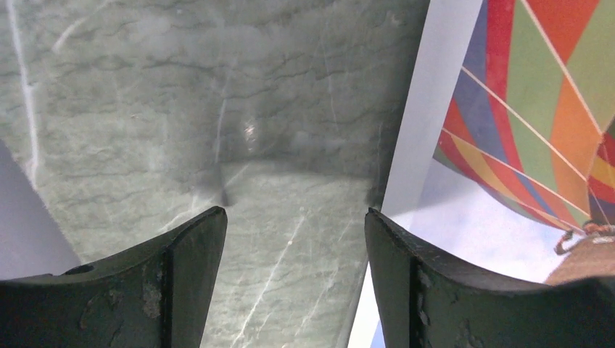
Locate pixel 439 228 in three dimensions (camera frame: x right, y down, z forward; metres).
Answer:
(0.068, 0.027, 0.159)

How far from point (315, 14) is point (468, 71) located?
0.197 feet

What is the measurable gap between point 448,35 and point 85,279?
5.00 inches

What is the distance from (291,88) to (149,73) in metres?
0.06

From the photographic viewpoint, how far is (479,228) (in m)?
0.16

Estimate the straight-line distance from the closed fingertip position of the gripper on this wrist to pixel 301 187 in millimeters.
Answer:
13

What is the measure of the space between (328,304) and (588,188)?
15.4 cm

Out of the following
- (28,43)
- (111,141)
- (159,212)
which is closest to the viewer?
(28,43)

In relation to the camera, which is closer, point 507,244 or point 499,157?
point 499,157

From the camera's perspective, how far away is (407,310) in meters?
0.09

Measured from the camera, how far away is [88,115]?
0.425 ft

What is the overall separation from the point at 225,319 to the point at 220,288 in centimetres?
3.5

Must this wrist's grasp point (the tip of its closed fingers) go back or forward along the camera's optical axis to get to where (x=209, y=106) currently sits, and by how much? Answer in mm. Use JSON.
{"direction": "back", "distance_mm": 22}

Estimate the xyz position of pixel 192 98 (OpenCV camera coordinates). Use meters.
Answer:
(-0.046, -0.031, 0.125)

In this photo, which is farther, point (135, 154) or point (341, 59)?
point (135, 154)

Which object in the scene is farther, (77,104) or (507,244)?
(507,244)

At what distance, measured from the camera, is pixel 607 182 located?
5.55 inches

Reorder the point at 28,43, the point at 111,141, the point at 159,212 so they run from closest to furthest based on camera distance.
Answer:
the point at 28,43 < the point at 111,141 < the point at 159,212

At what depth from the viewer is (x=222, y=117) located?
5.11 inches

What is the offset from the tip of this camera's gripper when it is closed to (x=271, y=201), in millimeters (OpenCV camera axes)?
(-11, -5, 6)

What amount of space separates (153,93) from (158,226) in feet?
0.25

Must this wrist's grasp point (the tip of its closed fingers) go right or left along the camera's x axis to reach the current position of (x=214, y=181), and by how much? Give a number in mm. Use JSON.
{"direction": "left", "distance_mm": 38}

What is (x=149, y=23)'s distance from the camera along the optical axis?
4.31 inches

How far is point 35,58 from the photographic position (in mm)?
116

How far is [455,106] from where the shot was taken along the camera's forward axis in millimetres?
123

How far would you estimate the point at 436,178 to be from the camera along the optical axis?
14.3cm

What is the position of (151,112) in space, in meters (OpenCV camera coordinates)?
(-0.064, -0.026, 0.129)
